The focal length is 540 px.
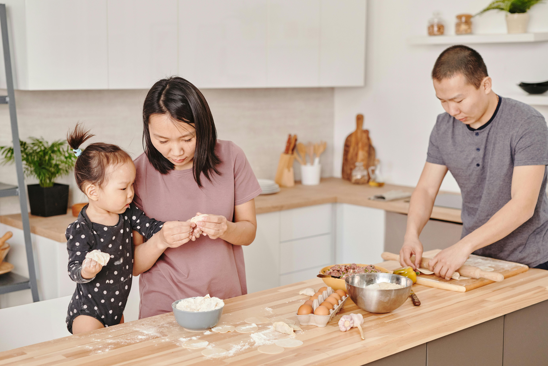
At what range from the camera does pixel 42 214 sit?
2.77 metres

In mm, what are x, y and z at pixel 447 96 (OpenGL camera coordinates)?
(584, 290, -1835)

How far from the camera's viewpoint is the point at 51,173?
276cm

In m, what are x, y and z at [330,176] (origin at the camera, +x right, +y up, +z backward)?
(0.44, 0.05, -4.22)

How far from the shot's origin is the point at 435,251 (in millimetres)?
2215

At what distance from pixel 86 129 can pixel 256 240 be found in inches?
44.7

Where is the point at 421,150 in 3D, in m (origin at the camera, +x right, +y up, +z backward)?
(1.00, 0.22, -3.69)

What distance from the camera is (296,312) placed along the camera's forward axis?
1.54 metres

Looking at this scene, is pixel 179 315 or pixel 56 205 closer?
pixel 179 315

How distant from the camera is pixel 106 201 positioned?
1.56 metres

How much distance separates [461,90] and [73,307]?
1.40 metres

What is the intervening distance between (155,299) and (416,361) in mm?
793

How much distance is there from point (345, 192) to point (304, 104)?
2.66ft

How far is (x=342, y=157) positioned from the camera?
410cm

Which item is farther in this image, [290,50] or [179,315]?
[290,50]

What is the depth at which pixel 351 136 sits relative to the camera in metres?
4.03

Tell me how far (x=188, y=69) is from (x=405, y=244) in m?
1.63

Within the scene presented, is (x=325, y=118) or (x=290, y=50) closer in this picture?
(x=290, y=50)

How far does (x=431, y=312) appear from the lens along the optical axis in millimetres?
1544

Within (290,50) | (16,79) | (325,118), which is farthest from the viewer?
(325,118)

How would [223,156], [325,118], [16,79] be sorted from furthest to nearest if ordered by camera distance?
[325,118]
[16,79]
[223,156]

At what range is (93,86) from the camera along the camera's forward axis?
2713 millimetres

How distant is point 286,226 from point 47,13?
1.70 meters
